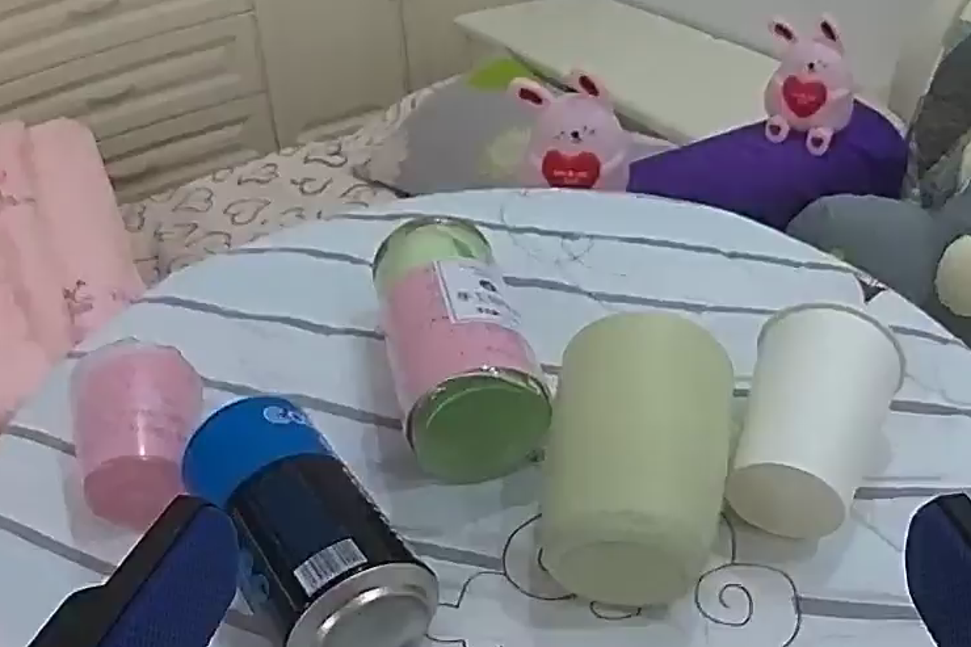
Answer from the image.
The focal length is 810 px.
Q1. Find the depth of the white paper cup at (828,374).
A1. 32.7 cm

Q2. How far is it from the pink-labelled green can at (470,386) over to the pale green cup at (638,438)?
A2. 7.5 cm

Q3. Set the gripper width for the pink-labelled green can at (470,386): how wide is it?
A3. 6.3 cm

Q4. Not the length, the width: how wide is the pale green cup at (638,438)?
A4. 7.0 cm

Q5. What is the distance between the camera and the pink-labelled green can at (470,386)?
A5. 33.0 cm

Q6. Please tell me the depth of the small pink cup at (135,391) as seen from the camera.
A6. 32.3 cm

